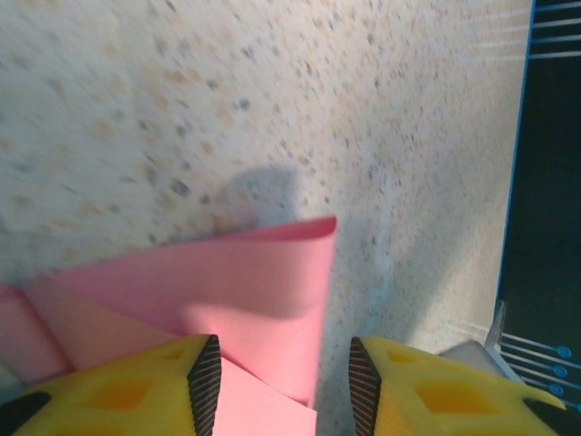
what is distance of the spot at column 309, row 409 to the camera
0.154m

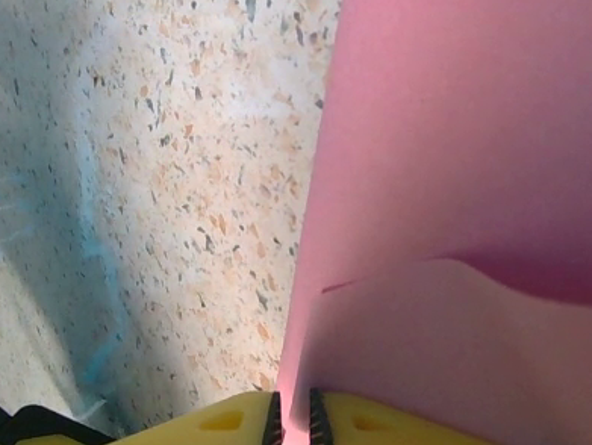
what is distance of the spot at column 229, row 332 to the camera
0.118m

